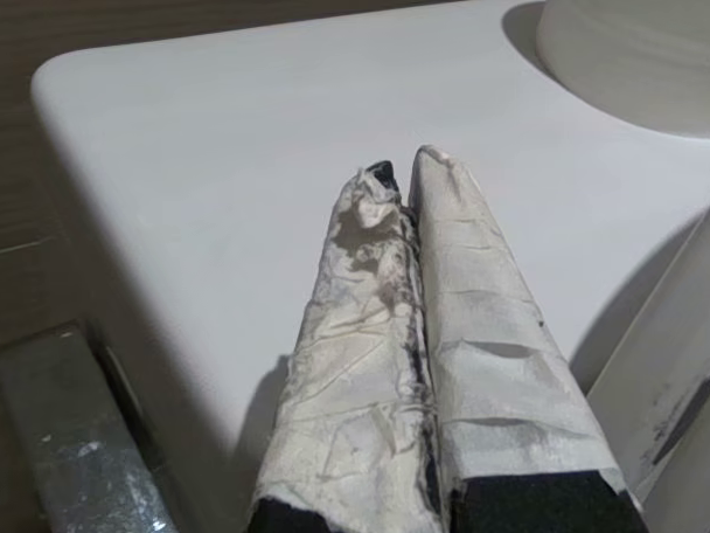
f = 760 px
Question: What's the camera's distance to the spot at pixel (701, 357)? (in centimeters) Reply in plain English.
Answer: The distance between the lens and the spot at pixel (701, 357) is 13.8 cm.

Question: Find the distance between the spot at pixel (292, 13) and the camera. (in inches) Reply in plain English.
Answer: In camera coordinates, the spot at pixel (292, 13) has a depth of 15.9 in.

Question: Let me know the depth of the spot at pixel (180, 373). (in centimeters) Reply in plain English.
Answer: In this image, the depth of the spot at pixel (180, 373) is roughly 16.8 cm.

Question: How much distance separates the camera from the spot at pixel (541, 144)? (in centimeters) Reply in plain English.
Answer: In this image, the depth of the spot at pixel (541, 144) is roughly 26.0 cm.

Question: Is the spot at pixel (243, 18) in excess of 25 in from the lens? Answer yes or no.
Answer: no

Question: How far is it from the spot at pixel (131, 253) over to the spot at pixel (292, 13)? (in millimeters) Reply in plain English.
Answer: The spot at pixel (131, 253) and the spot at pixel (292, 13) sit about 256 mm from each other.

